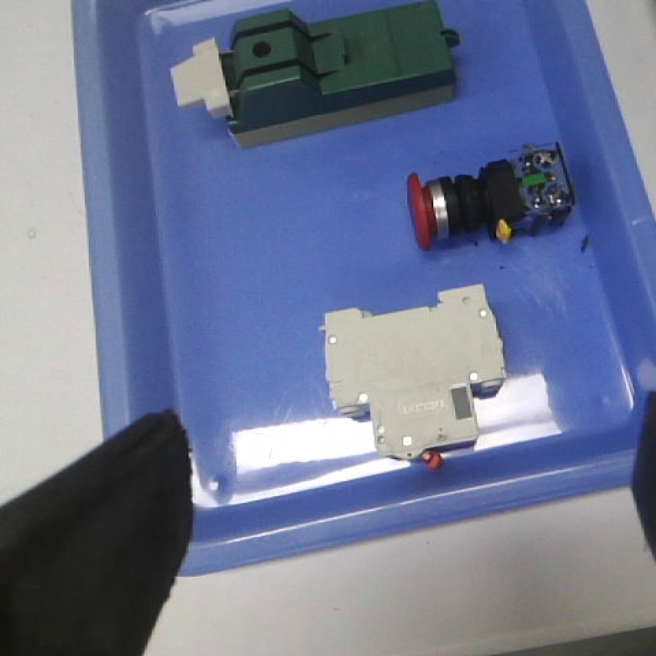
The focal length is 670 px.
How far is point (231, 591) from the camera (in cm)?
31.1
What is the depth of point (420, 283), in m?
0.343
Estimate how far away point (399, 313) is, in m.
0.301
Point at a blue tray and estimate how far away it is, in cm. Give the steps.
Pixel: (224, 246)
Edge pixels: (94, 295), (642, 183)
Size in the image = sqrt((642 - 94)**2 + (295 - 183)**2) = 559 px
True size ~ 26.7 cm
Distance = focal length * true size / size in the image = 670 * 26.7 / 559 = 32.0 cm
